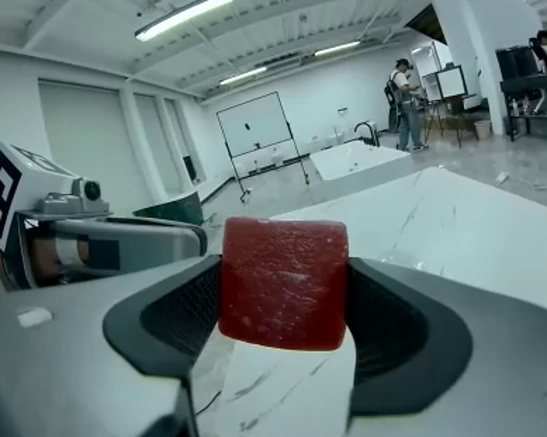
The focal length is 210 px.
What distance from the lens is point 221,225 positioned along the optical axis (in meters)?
3.38

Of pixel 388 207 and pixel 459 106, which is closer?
pixel 388 207

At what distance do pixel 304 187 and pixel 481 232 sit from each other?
3374 millimetres

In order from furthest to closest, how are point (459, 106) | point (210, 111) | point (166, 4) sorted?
1. point (210, 111)
2. point (459, 106)
3. point (166, 4)

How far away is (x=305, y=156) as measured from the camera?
16.071 feet

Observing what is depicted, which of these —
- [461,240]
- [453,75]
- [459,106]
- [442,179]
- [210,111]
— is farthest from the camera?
[210,111]

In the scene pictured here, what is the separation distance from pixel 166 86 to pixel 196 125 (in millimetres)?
1261

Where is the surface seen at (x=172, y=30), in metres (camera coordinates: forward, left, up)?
(2.090, 1.514, 2.511)

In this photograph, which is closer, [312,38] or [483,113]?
[483,113]

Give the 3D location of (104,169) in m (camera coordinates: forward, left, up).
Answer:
(2.685, 2.503, 0.576)

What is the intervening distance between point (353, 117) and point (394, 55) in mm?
1925

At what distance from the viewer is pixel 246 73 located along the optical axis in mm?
3994

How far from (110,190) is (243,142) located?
7.922 ft

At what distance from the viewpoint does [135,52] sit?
2.31m

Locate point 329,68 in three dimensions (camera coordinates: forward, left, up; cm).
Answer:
(390.0, -126.9, 334.0)

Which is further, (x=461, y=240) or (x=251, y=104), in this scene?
(x=251, y=104)

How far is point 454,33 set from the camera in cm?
211.3

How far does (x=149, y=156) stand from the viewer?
3454 millimetres

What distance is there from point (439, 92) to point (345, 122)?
231.9cm

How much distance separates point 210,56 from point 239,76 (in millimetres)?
860

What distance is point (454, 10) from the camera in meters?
1.78

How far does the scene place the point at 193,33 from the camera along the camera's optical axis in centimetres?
233.8

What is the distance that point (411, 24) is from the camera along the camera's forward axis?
3127mm
